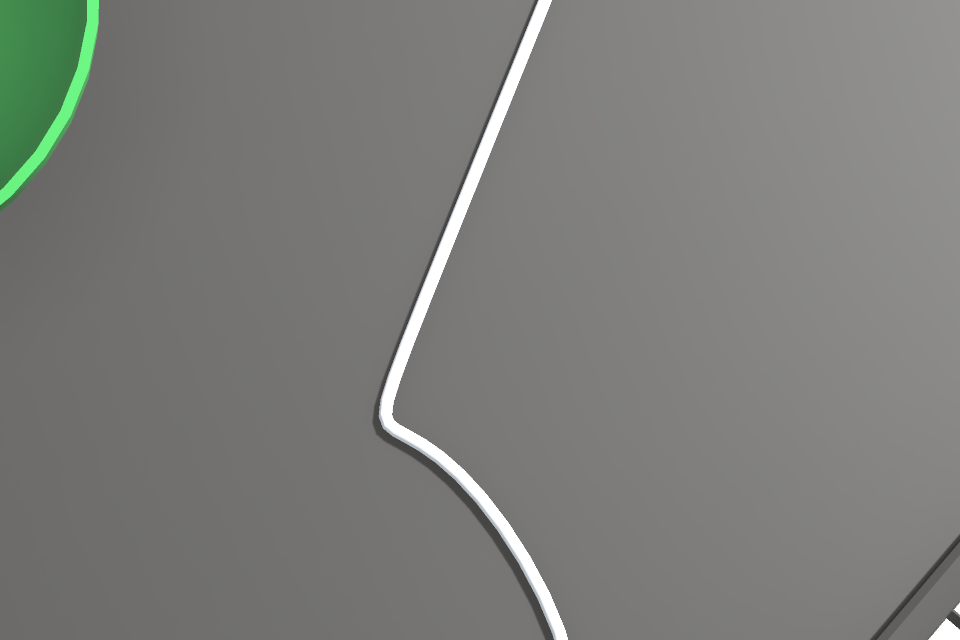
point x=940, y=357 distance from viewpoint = 26 in
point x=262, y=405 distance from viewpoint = 26 in
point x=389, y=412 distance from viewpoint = 26 in
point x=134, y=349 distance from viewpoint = 26 in
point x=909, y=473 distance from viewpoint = 26 in
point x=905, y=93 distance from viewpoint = 26 in
